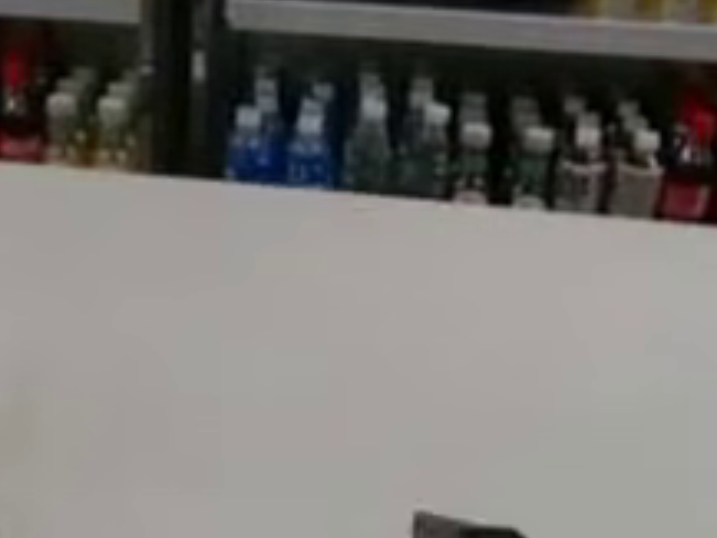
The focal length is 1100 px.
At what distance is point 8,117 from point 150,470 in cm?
116.0

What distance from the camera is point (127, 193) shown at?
2.042 feet

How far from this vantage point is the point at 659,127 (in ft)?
5.051

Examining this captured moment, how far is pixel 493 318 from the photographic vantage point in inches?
21.15

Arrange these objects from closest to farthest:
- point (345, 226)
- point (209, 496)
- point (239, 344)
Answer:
point (209, 496), point (239, 344), point (345, 226)

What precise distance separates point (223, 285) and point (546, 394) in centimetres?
16.5

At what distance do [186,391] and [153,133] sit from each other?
0.962m

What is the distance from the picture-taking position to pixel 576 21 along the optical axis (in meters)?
1.391

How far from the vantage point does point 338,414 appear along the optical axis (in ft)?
1.474

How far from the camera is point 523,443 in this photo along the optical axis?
0.447m

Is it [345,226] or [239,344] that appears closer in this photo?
[239,344]

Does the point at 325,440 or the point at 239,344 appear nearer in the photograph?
the point at 325,440

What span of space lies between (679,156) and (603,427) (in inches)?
42.30

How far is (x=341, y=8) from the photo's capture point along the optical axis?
137.7 cm

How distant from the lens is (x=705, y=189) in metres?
1.487

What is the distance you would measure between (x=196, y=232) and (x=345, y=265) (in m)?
0.083

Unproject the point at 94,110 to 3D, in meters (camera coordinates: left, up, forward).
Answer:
(0.374, 0.221, 1.536)

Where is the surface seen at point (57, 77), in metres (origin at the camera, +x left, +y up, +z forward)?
(0.431, 0.271, 1.554)

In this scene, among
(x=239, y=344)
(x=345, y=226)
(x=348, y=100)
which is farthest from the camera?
(x=348, y=100)

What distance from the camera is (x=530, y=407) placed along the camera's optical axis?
47.1cm

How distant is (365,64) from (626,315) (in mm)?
1135

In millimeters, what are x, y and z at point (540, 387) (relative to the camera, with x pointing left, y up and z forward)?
(-77, -53, 486)

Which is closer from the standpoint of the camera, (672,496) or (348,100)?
(672,496)
